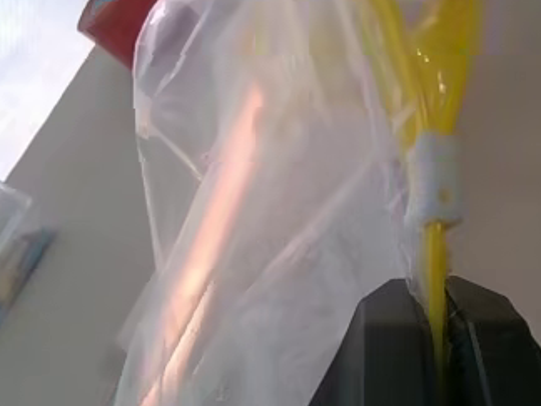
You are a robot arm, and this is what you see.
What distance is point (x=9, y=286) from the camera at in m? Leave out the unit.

0.424

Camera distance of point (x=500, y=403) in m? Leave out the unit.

0.065

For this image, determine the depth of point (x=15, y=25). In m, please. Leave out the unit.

0.809

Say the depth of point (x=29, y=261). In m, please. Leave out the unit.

0.429

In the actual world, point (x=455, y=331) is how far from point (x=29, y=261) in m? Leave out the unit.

0.391

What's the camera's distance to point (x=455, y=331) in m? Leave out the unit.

0.077

